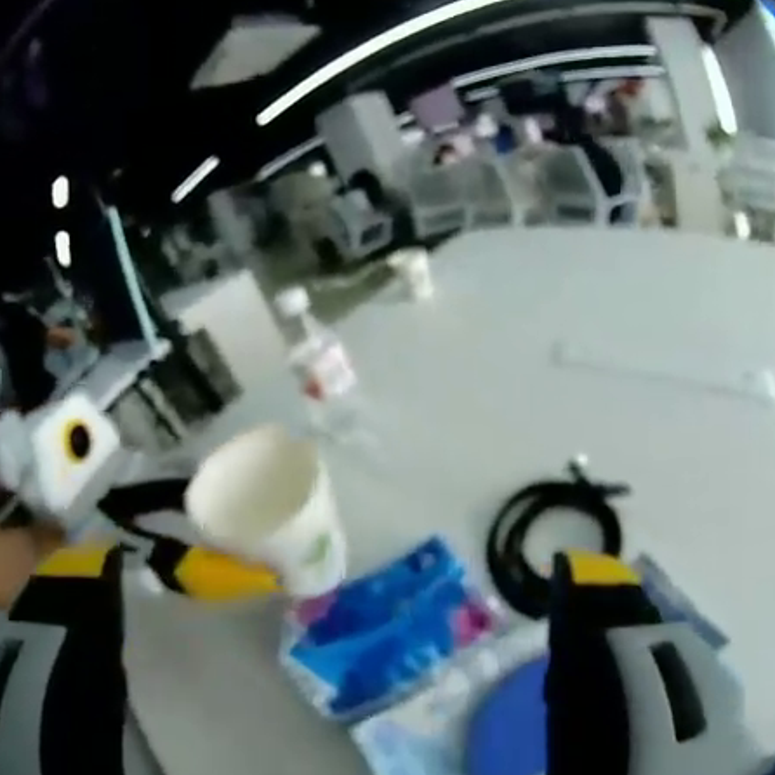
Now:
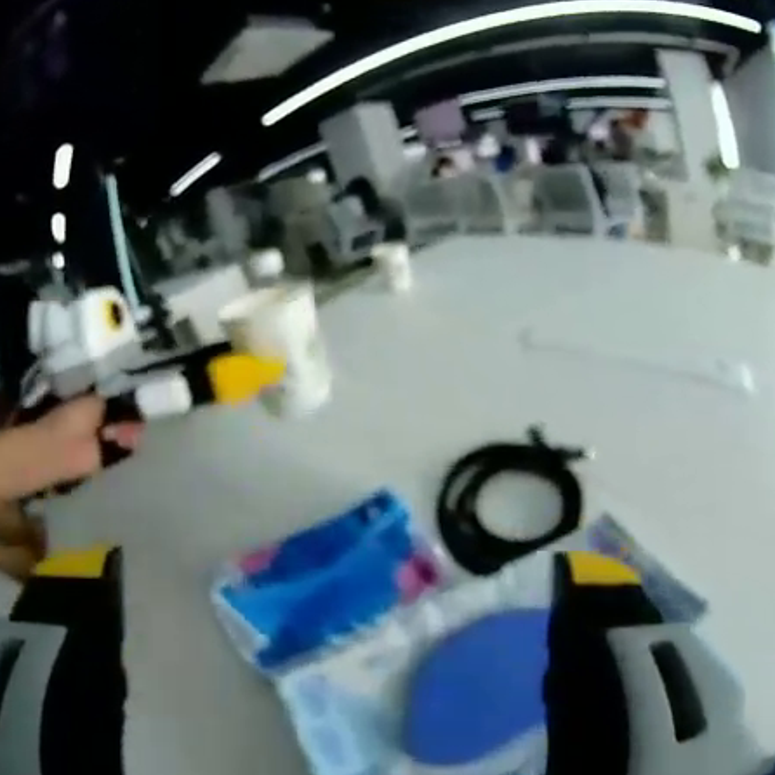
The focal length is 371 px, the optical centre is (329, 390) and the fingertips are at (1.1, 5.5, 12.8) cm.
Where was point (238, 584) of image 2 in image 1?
[304, 642]
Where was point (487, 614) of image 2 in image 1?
[538, 655]
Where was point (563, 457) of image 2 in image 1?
[603, 493]
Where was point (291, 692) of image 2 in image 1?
[363, 737]
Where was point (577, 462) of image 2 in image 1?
[616, 497]
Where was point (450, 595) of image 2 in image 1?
[505, 640]
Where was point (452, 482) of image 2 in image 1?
[500, 524]
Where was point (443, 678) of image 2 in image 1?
[500, 717]
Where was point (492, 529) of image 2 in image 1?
[539, 569]
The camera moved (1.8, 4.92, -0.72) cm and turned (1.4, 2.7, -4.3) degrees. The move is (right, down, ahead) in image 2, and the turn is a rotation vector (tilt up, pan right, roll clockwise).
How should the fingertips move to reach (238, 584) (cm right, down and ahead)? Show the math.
In image 1: (304, 642)
Lens distortion: too large to triangulate
Depth ≈ 20.4 cm
Right of the camera ≈ -5.7 cm
Down from the camera ≈ 12.2 cm
From the fingertips = (right, down, depth) − fingertips = (-5.7, 12.2, 20.4) − (1.1, 5.5, 12.8) = (-6.8, 6.7, 7.6) cm
Between the fingers? no
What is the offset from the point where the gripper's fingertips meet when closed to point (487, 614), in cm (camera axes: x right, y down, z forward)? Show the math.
In image 1: (538, 655)
Lens distortion: too large to triangulate
Depth ≈ 15.8 cm
Right of the camera ≈ 8.4 cm
Down from the camera ≈ 11.9 cm
From the fingertips = (right, down, depth) − fingertips = (8.4, 11.9, 15.8) − (1.1, 5.5, 12.8) = (7.3, 6.4, 3.0) cm
Between the fingers? no
